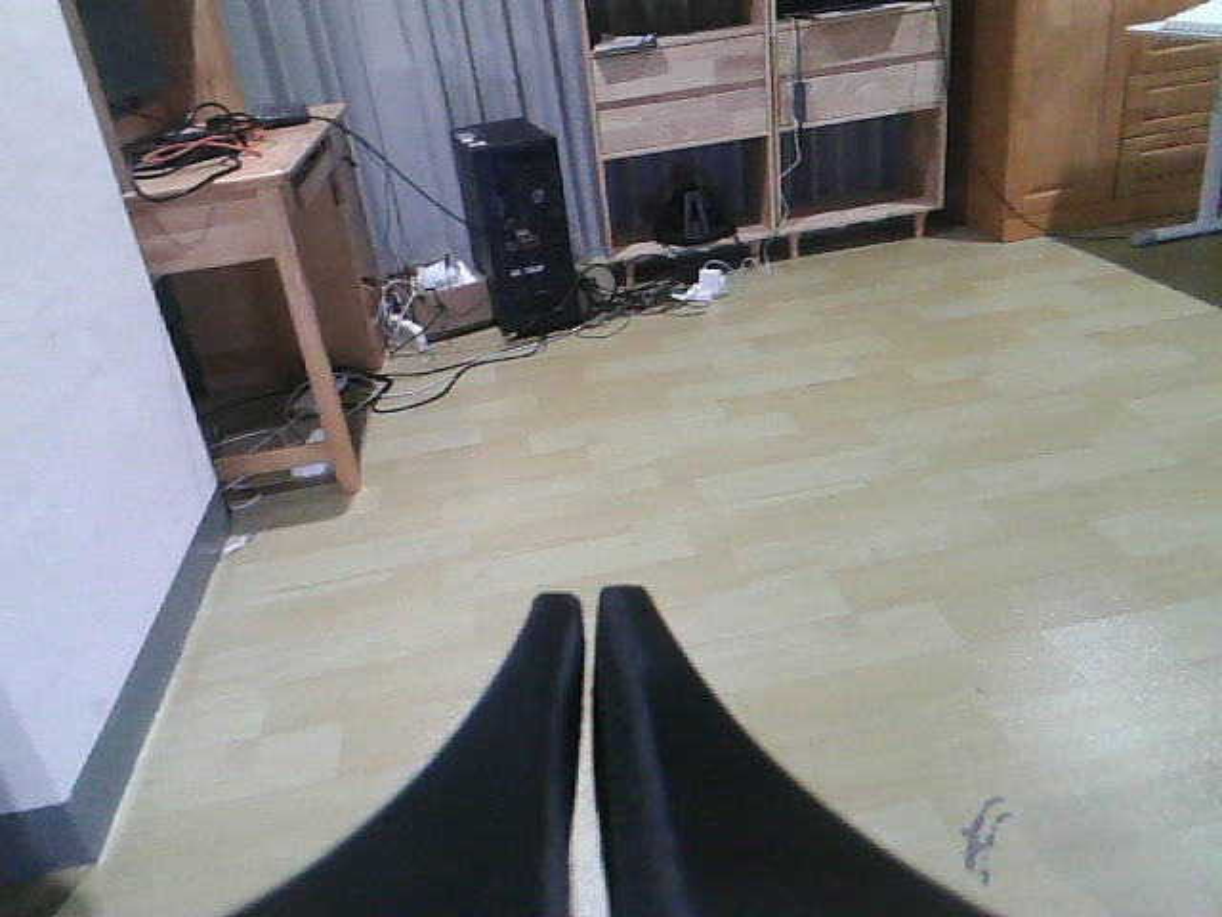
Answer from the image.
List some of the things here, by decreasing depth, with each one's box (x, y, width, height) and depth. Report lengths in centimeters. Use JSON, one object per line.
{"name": "gray curtain", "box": [221, 0, 384, 269], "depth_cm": 324.5}
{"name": "black bag", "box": [655, 185, 80, 61], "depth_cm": 319.9}
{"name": "wooden drawer cabinet", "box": [953, 0, 267, 241], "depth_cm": 303.1}
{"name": "wooden shelf unit", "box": [586, 0, 363, 260], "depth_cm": 302.9}
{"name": "black computer tower", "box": [453, 118, 127, 218], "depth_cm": 272.9}
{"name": "wooden desk", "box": [124, 120, 260, 373], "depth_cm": 211.2}
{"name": "black monitor", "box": [76, 0, 92, 109], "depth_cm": 198.7}

